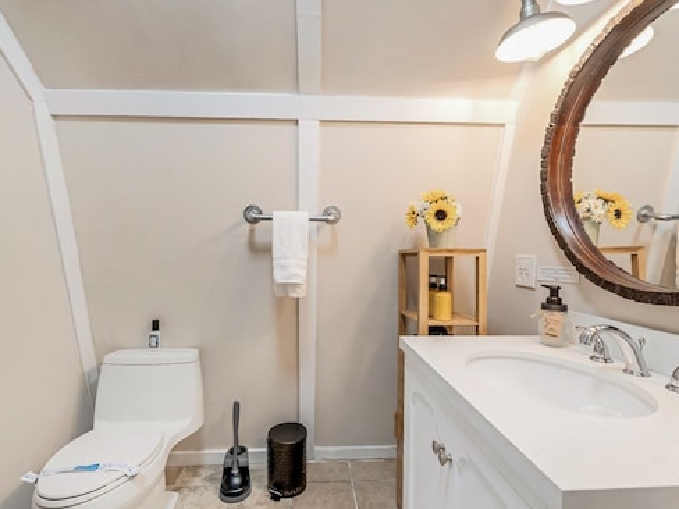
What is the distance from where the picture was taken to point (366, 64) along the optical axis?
1.36m

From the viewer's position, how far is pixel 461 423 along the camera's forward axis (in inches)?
26.7

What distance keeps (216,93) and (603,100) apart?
1402 millimetres

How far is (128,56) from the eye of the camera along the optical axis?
1340 mm

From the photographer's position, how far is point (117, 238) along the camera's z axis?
1.54 m

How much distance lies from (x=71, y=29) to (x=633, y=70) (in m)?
1.83

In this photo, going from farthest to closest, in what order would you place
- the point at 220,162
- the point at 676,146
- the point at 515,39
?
the point at 220,162 → the point at 515,39 → the point at 676,146

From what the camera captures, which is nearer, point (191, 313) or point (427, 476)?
point (427, 476)

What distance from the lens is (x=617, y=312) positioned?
92 centimetres

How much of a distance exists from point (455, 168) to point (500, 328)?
0.75 m

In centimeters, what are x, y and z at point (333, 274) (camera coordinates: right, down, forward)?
(-3, 10, 159)

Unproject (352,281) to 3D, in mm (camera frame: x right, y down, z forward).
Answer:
(66, 131, 1600)

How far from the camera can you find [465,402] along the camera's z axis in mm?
635

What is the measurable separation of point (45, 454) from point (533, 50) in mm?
2255

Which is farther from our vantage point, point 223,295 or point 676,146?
point 223,295

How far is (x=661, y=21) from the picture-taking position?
83 centimetres

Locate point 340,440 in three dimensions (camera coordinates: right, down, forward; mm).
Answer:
(6, 924, 1651)

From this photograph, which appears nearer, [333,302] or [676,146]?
[676,146]

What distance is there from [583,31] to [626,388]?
1.09 m

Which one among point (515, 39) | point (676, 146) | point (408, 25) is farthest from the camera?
point (408, 25)

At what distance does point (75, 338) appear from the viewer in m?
1.52

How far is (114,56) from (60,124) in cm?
39

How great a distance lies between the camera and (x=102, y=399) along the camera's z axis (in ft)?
4.76
